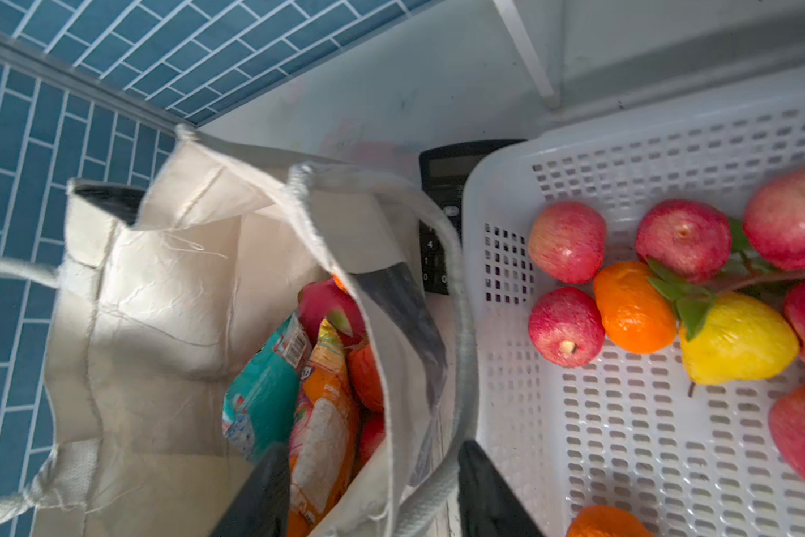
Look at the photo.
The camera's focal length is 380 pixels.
To crop the orange at pixel x=638, y=315 out of the photo while keeping the black calculator, which edge should you trim from: top or bottom? bottom
Is the statement 'the black calculator is to the left of the gripper, as the camera sees it' false or true? false
If you crop this photo from the top edge downward, is the black calculator the last of the two to be cut away, compared with the teal packet at pixel x=261, y=395? no
Adding atmospheric haze in post, where far objects fade toward gray, which of the orange at pixel x=638, y=315 or the black calculator would keep more of its original color? the orange
Supposing the image were spun a quarter turn four times, would the teal packet at pixel x=261, y=395 lie to the right or left of the black calculator? left
Reading the picture like a line of English text, which of the orange at pixel x=638, y=315 or the teal packet at pixel x=261, y=395 would you reach first? the teal packet
